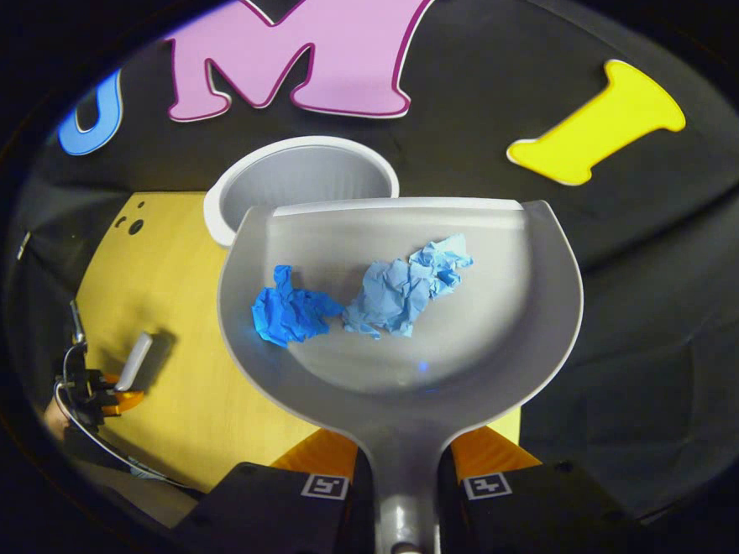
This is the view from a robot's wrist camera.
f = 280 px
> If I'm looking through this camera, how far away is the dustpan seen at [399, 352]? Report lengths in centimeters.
15.0 centimeters
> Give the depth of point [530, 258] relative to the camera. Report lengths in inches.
6.0 inches
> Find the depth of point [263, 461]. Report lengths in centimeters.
23.9 centimeters
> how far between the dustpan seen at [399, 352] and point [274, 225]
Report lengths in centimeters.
12.9 centimeters
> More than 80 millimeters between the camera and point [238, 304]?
Yes
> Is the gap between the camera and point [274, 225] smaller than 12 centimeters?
No
